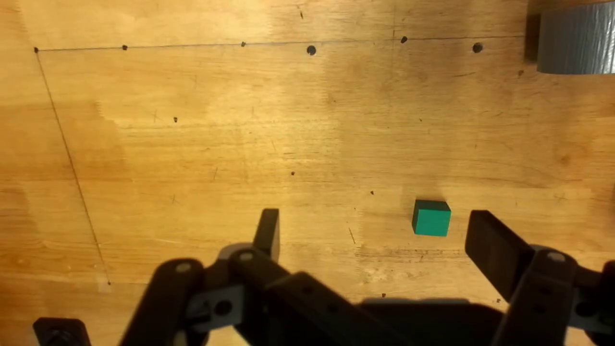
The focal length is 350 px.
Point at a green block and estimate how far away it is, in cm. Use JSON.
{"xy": [432, 210], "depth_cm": 37.6}
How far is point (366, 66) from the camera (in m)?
0.35
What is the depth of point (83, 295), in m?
0.50
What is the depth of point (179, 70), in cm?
37.3
